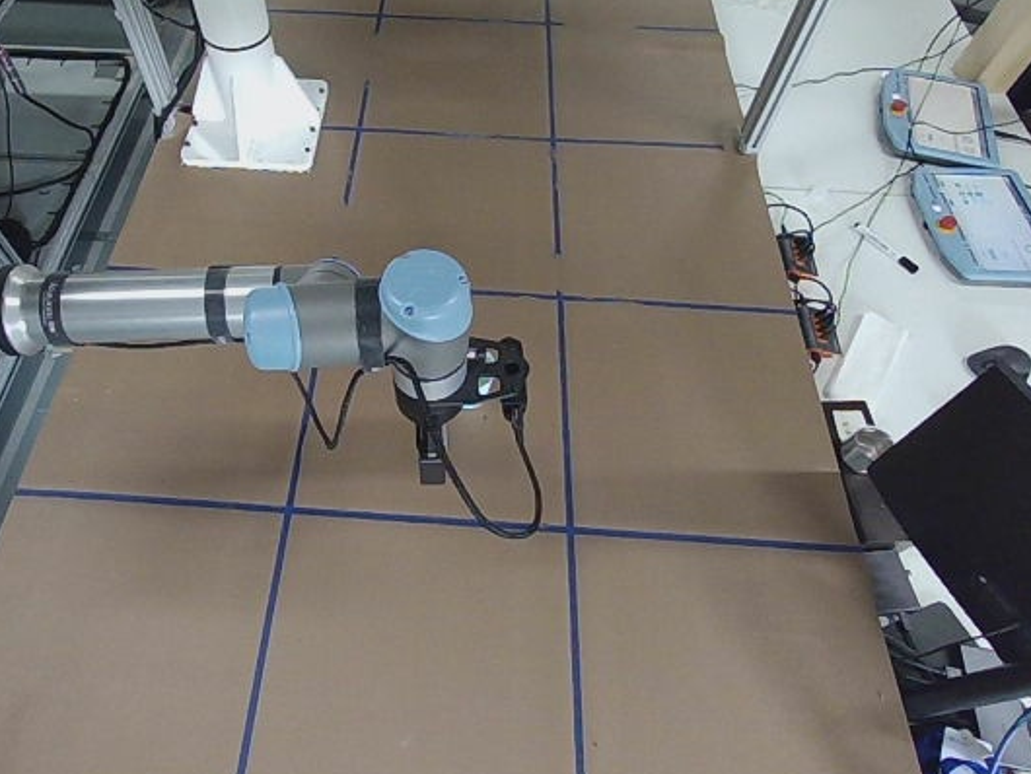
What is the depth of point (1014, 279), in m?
1.36
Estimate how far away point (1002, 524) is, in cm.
79.5
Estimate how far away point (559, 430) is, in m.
1.09
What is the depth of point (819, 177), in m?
1.56
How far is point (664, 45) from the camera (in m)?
1.65
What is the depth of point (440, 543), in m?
1.00
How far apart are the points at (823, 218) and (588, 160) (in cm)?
50.8
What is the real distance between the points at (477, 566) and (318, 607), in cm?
22.0
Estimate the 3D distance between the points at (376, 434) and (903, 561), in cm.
80.6
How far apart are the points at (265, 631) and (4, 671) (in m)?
0.33
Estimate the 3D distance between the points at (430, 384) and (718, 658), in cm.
58.2
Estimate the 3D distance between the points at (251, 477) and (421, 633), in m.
0.33
